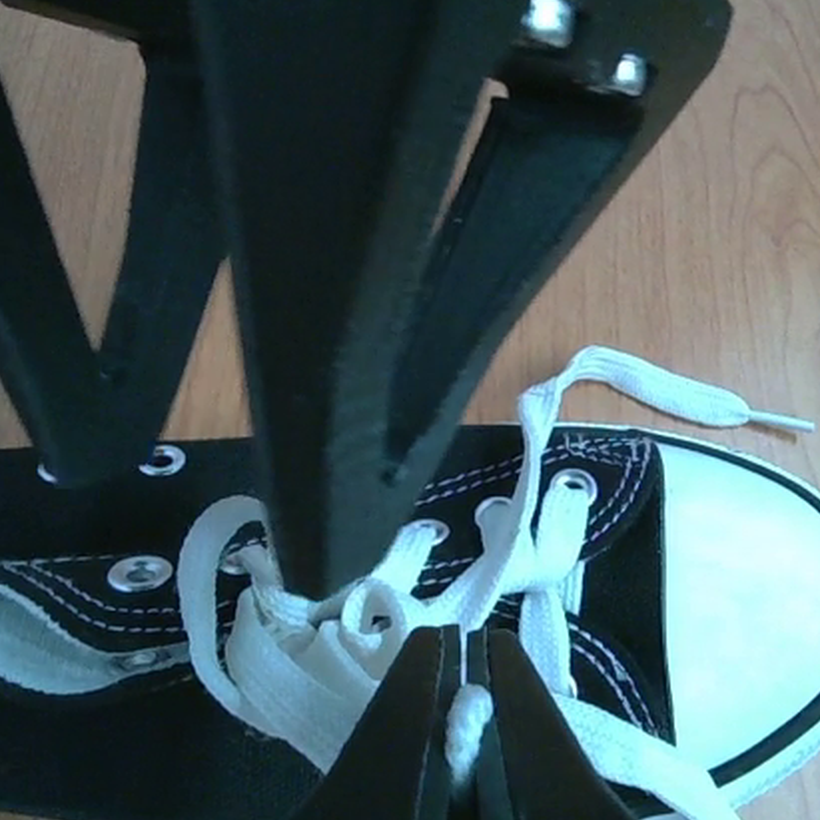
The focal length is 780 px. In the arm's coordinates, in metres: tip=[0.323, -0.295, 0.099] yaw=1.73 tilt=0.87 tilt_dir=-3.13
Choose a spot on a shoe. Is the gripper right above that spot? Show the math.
Shoe: at (687, 593)
Where the gripper would land: (465, 678)
Error right in the picture ≈ 0.052 m
Error up in the picture ≈ 0.020 m
Picture right, in the arm's axes = (cos(yaw), sin(yaw)) = (cos(1.73), sin(1.73)) = (-0.159, 0.987)
Picture up, in the arm's axes = (-sin(yaw), cos(yaw)) = (-0.987, -0.159)
Move = error right * picture right + error up * picture up = 0.052 * (-0.159, 0.987) + 0.020 * (-0.987, -0.159) = (-0.028, 0.048) m
New position = tip + move = (0.323, -0.295) + (-0.028, 0.048) = (0.295, -0.247) m
Length of the move = sqrt((-0.028)^2 + 0.048^2) = 0.056 m
Lined up (within 0.02 m)? 0.056 >= 0.02, so no
